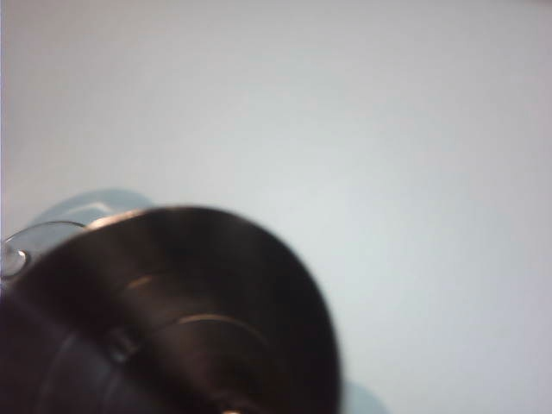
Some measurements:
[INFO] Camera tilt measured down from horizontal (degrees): 51 degrees
